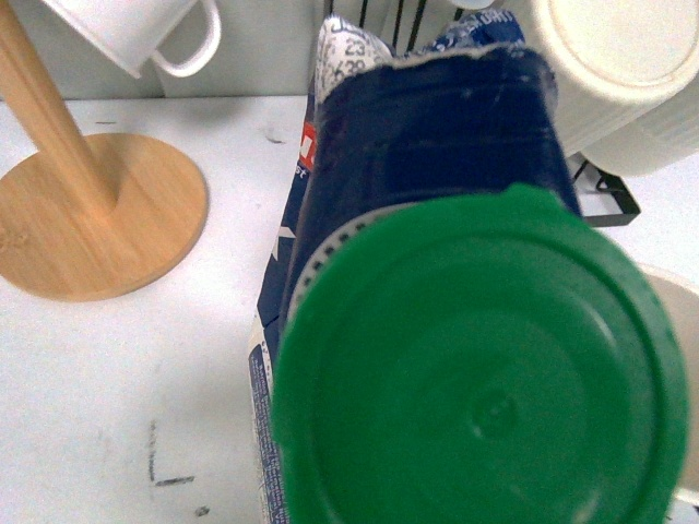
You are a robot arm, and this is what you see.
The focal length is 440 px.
<question>Which is farther away in this picture, the spot at pixel (165, 472) or the spot at pixel (271, 39)?</question>
<answer>spot at pixel (271, 39)</answer>
<question>please estimate depth for the spot at pixel (679, 224)
[mm]</question>
<answer>329</answer>
<question>Which has the larger depth value, the spot at pixel (679, 359) or the spot at pixel (180, 252)?</question>
<answer>spot at pixel (180, 252)</answer>
<question>What's the distance from my viewpoint to the spot at pixel (311, 495) in mm?</question>
<answer>58</answer>
